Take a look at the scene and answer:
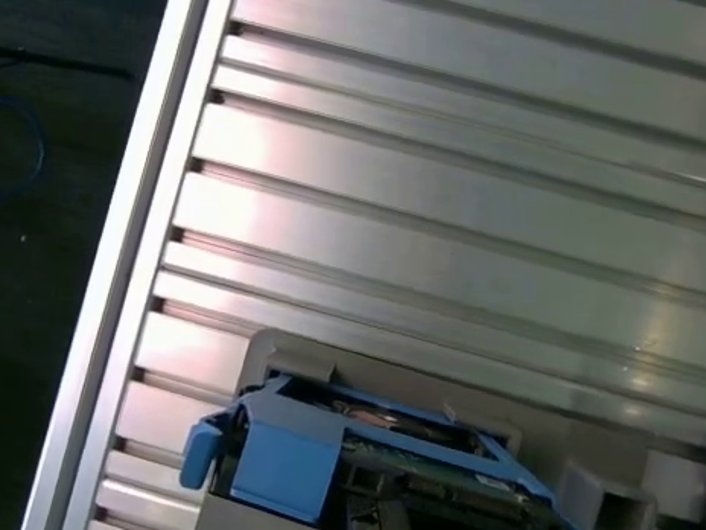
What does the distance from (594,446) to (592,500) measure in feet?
0.148

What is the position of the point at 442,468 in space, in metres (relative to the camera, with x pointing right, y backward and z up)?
(0.029, -0.195, -0.066)

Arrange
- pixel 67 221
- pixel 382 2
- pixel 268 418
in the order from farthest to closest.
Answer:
pixel 67 221, pixel 382 2, pixel 268 418

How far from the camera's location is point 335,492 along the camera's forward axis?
167 millimetres

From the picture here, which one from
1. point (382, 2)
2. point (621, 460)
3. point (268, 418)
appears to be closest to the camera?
point (268, 418)

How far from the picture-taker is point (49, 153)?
1205mm

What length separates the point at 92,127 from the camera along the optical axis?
1.205 metres

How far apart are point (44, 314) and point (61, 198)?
234 mm

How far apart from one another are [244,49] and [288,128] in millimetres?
52

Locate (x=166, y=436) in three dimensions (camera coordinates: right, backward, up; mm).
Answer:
(-102, -325, -94)

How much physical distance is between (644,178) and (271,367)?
22.2 centimetres

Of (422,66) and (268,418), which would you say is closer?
(268,418)

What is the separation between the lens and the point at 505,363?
32.4 centimetres

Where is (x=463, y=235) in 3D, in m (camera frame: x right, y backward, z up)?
(0.060, -0.328, 0.016)

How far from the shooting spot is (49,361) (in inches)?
46.31

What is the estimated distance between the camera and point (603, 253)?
0.326 m

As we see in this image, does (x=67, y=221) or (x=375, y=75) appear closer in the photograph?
(x=375, y=75)

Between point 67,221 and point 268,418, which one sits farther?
point 67,221

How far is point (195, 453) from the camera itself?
6.27 inches

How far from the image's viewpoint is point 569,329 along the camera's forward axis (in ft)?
1.061

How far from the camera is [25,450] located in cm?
116.7

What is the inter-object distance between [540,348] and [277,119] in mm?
190
